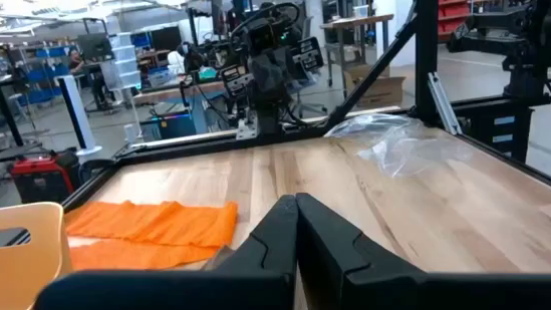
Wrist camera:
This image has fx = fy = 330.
[INFO] the surface at 253,20 distance from the surface at 33,63 (centimetres): 502
[INFO] the surface at 503,114 distance from the surface at 264,151 (centimetres): 56
[INFO] the surface at 64,27 distance from the surface at 385,247 (centimetres): 546
[INFO] farther from viewpoint the surface at 33,63 vs the surface at 253,20: surface at 33,63
